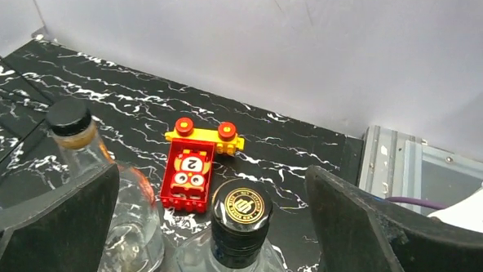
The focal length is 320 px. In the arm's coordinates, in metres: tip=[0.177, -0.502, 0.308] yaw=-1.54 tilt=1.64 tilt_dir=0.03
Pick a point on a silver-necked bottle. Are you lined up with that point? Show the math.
Silver-necked bottle: pixel (134, 247)
Going straight down, the gripper lands at: (211, 185)
Offset right in the picture ≈ -0.072 m
Offset up in the picture ≈ 0.052 m (measured parallel to the ground, though from here the point appears below the landing spot)
Picture right, in the arm's axes = (cos(yaw), sin(yaw)) = (cos(-1.54), sin(-1.54)) = (0.031, -1.000)
Picture up, in the arm's axes = (-sin(yaw), cos(yaw)) = (1.000, 0.031)
Move = offset right × picture right + offset up × picture up = -0.072 × (0.031, -1.000) + 0.052 × (1.000, 0.031) = (0.050, 0.074) m
New position = tip + move = (0.177, -0.502) + (0.050, 0.074) = (0.227, -0.428) m
Length of the move = √(0.050² + 0.074²) = 0.089 m
Lined up (within 0.02 m)? 0.089 ≥ 0.02, so no
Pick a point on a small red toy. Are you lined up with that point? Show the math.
Small red toy: pixel (184, 192)
Going straight down, the gripper lands at: (211, 185)
Offset right in the picture ≈ -0.030 m
Offset up in the picture ≈ 0.163 m (measured parallel to the ground, though from here the point appears below the landing spot)
Picture right, in the arm's axes = (cos(yaw), sin(yaw)) = (cos(-1.54), sin(-1.54)) = (0.031, -1.000)
Picture up, in the arm's axes = (-sin(yaw), cos(yaw)) = (1.000, 0.031)
Move = offset right × picture right + offset up × picture up = -0.030 × (0.031, -1.000) + 0.163 × (1.000, 0.031) = (0.162, 0.035) m
New position = tip + move = (0.177, -0.502) + (0.162, 0.035) = (0.339, -0.467) m
Length of the move = √(0.162² + 0.035²) = 0.166 m
Lined up (within 0.02 m)? 0.166 ≥ 0.02, so no
